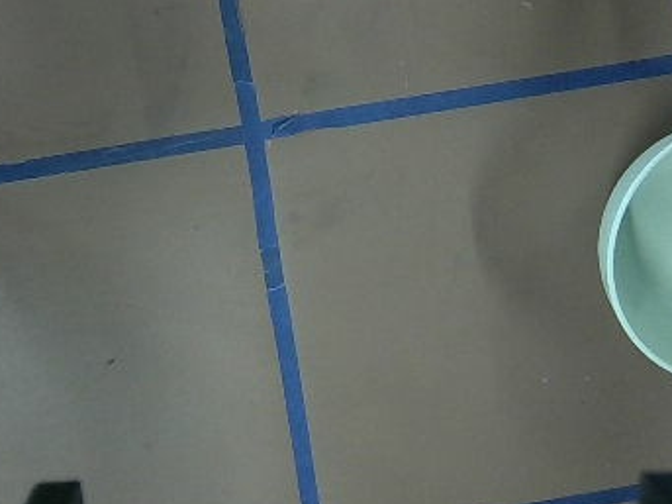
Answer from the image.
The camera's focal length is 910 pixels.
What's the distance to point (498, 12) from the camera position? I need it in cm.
45.8

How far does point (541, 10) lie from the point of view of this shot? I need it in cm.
46.0

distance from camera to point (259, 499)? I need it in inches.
20.3

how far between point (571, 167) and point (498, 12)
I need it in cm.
9.1

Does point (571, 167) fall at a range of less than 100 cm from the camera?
Yes.

